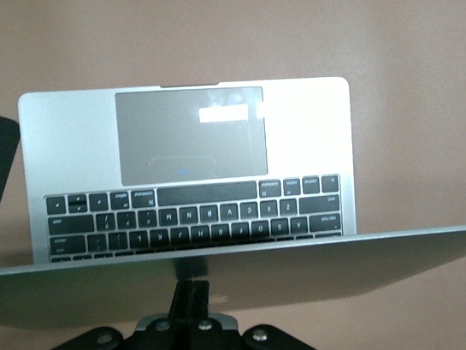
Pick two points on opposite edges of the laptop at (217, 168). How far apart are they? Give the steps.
Actual size ≈ 30.3 cm
Endpoints: (26, 178), (353, 161)
Size in the image = sqrt((353 - 26)^2 + (178 - 161)^2) = 327 px
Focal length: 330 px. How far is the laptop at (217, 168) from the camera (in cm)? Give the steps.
Depth = focal length * actual size / size in the image = 330 * 30.3 / 327 = 30.6 cm
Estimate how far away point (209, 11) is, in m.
0.309
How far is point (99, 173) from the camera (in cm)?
29.8
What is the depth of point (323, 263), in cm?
17.6
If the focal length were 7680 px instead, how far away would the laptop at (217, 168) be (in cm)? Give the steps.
Depth = focal length * actual size / size in the image = 7680 * 30.3 / 327 = 711.6 cm
